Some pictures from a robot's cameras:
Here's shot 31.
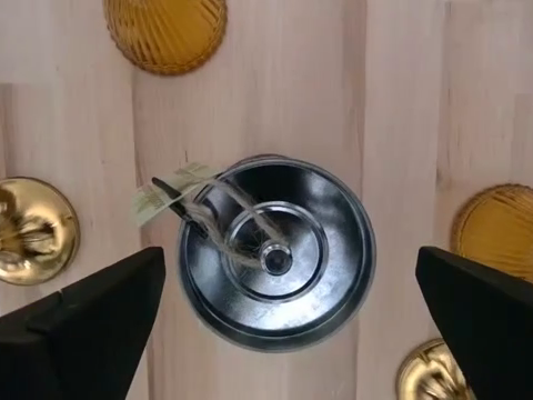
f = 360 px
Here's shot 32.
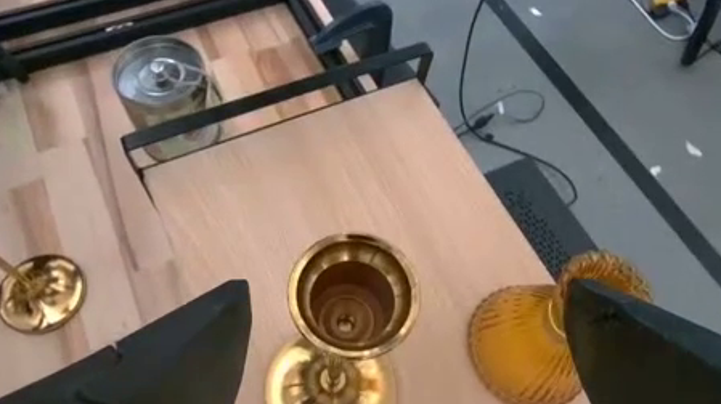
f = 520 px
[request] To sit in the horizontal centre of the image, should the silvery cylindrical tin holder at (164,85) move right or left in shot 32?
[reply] right
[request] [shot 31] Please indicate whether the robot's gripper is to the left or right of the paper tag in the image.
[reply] right
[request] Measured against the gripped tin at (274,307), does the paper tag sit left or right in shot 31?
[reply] left
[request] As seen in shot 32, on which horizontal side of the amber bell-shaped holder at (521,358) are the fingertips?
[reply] left
